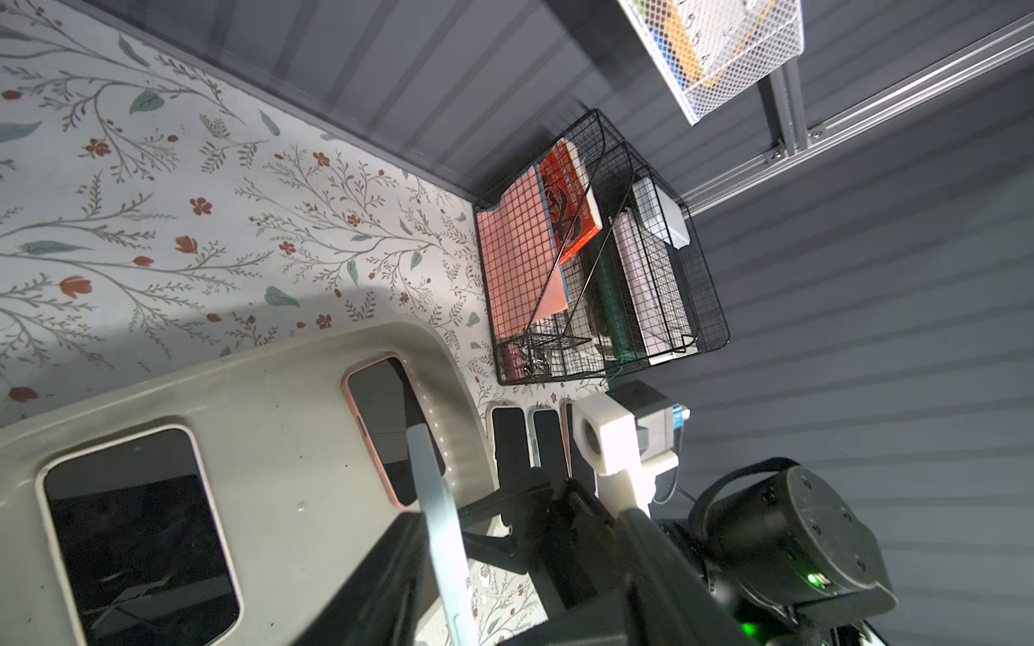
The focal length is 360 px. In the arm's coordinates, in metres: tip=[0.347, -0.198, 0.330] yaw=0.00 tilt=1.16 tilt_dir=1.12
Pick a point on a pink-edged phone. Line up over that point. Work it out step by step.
Pink-edged phone: at (385, 430)
Going straight down, the gripper lands at: (238, 534)
Offset right in the image ≈ 0.107 m
Offset up in the image ≈ 0.092 m
Image right, in the arm's axes = (cos(yaw), sin(yaw)) = (cos(0.00), sin(0.00)) = (1.000, 0.000)
Image up, in the arm's axes = (-sin(yaw), cos(yaw)) = (0.000, 1.000)
Move = offset right * image right + offset up * image up = 0.107 * (1.000, 0.000) + 0.092 * (0.000, 1.000) = (0.107, 0.092) m
New position = tip + move = (0.347, -0.198) + (0.107, 0.092) = (0.454, -0.106) m
Length of the move = sqrt(0.107^2 + 0.092^2) = 0.141 m
Lined up before the move (within 0.02 m)? 0.141 >= 0.02, so no
